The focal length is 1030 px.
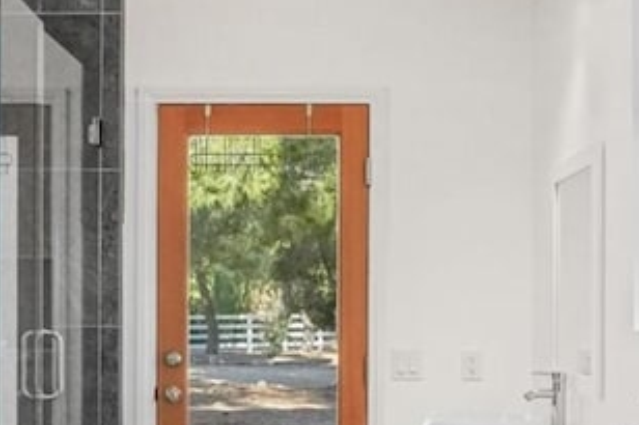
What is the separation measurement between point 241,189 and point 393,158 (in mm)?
551

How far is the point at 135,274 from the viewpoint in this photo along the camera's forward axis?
3650mm

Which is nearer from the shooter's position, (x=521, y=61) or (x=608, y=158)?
(x=608, y=158)

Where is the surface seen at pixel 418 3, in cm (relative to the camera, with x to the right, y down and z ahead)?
(35, -74, 374)

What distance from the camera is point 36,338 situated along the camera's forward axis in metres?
3.04

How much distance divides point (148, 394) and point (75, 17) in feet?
4.45

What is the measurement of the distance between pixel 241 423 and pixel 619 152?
5.67ft

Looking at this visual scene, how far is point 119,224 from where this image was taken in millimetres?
3643

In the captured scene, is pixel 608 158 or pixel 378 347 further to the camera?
pixel 378 347

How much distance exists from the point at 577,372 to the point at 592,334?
0.20m

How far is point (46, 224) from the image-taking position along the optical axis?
315cm

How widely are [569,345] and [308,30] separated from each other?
1451mm

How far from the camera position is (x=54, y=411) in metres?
3.16

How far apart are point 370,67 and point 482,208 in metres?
0.64

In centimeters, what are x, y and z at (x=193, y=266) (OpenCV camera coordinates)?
(-45, 19, 370)

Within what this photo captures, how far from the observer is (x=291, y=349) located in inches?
145

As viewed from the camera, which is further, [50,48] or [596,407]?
[50,48]

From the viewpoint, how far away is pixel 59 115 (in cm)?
332

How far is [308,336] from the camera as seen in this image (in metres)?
3.70

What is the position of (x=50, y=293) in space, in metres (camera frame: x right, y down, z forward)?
(-0.83, 0.25, 3.19)

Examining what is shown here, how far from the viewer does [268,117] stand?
3.74m
